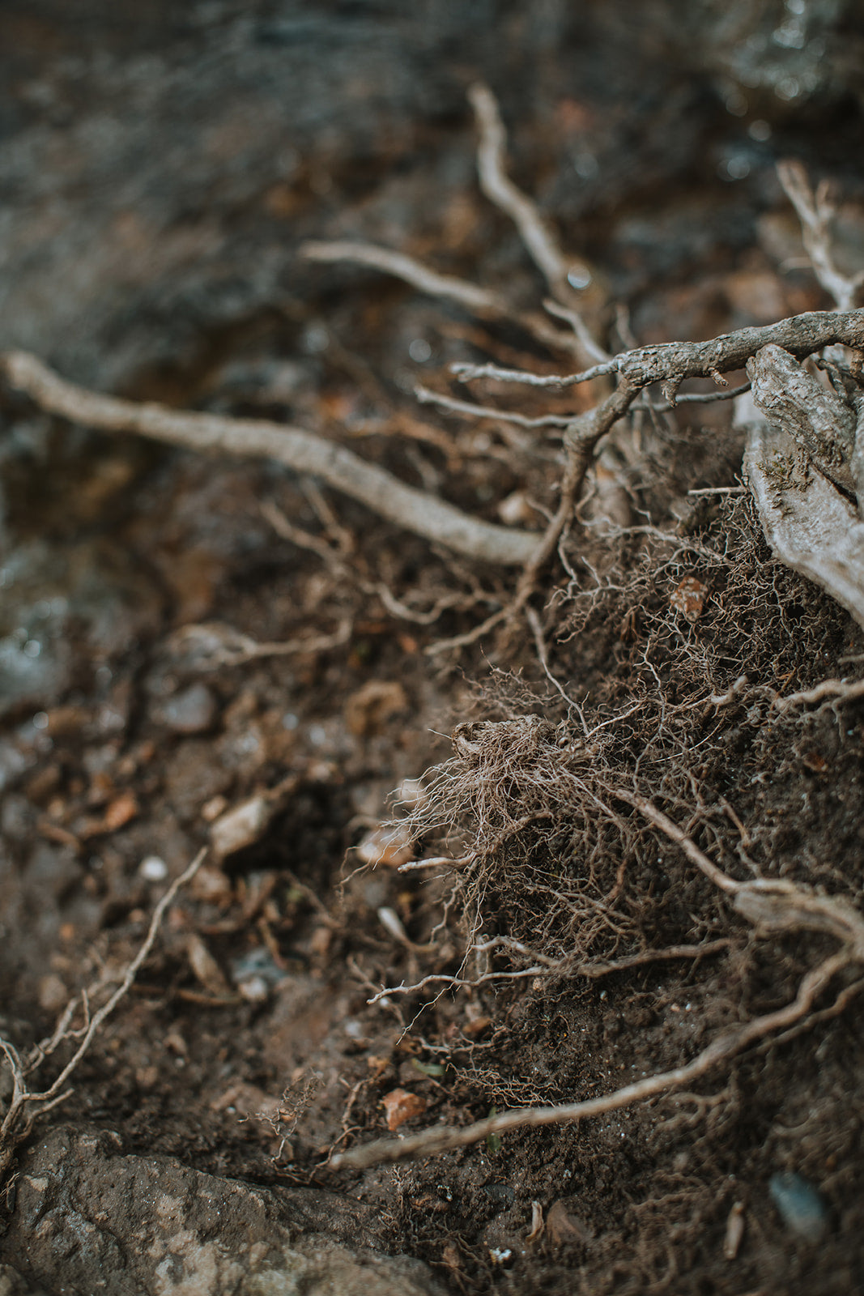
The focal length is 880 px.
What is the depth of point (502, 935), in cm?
36.0
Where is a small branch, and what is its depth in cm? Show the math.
Position in the image: (611, 1099)
Endpoints: (336, 1165), (849, 959)
Apparent size = √((849 - 336)² + (1165 - 959)²) = 553 px
True size ≈ 18.0 cm
Distance = focal length × true size / apparent size = 880 × 18.0 / 553 = 28.6 cm
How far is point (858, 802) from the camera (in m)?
0.311
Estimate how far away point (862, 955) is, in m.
0.278
